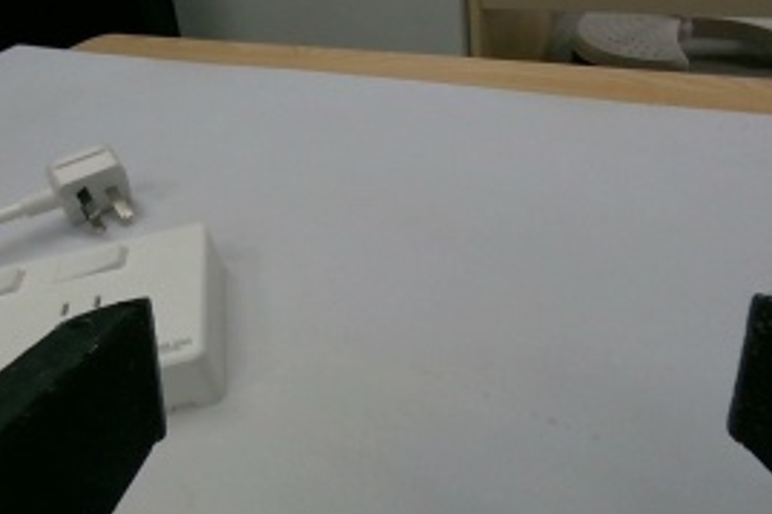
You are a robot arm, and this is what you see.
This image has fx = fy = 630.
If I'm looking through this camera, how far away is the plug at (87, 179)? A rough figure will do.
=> It's 32 cm away.
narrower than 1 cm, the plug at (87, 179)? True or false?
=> false
